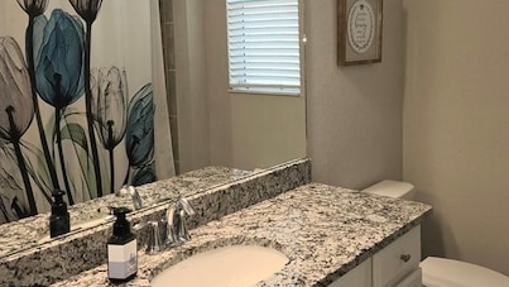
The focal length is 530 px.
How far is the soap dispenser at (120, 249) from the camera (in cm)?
126.3
